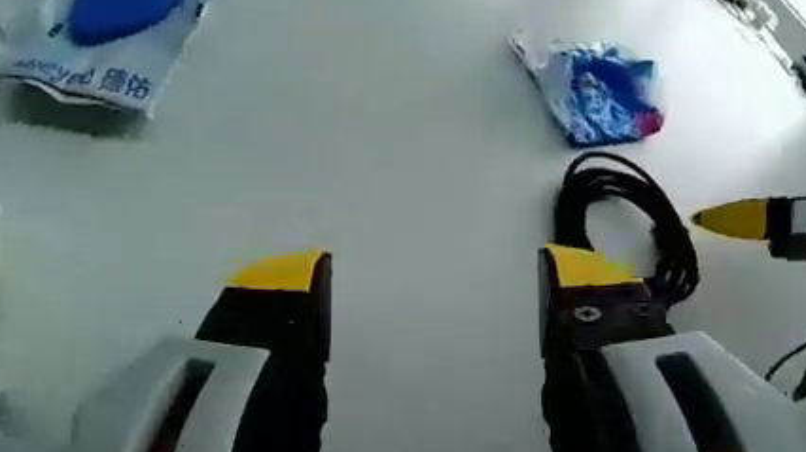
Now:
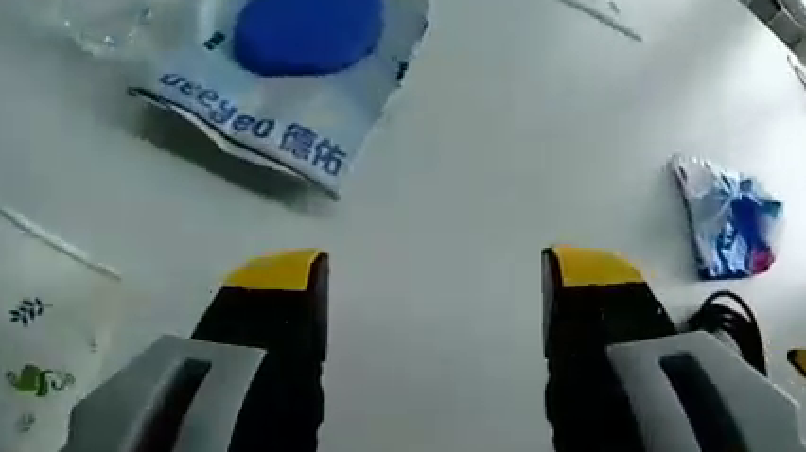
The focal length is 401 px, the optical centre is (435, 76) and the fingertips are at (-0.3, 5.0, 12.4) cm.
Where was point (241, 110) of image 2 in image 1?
[73, 71]
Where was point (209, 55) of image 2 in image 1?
[51, 42]
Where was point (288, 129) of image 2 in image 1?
[106, 74]
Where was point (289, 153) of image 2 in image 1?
[106, 90]
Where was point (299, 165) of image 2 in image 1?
[113, 97]
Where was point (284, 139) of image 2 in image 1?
[103, 81]
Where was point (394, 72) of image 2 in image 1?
[193, 14]
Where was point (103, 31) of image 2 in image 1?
out of view
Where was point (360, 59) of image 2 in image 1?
[167, 14]
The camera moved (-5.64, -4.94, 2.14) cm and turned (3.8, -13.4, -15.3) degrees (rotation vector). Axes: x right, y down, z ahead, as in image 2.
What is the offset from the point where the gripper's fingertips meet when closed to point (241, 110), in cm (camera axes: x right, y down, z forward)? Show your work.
In image 1: (73, 71)
Lens distortion: too large to triangulate
Depth ≈ 15.7 cm
Right of the camera ≈ -8.3 cm
Down from the camera ≈ 1.5 cm
Offset = (right, down, depth) - fingertips = (-8.3, 1.5, 15.7) - (-0.3, 5.0, 12.4) = (-8.0, -3.5, 3.3) cm
Between the fingers? no
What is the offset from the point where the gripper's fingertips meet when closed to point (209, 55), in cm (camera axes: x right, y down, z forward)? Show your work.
In image 1: (51, 42)
Lens distortion: too large to triangulate
Depth ≈ 17.2 cm
Right of the camera ≈ -11.0 cm
Down from the camera ≈ -1.0 cm
Offset = (right, down, depth) - fingertips = (-11.0, -1.0, 17.2) - (-0.3, 5.0, 12.4) = (-10.7, -6.0, 4.8) cm
Between the fingers? no
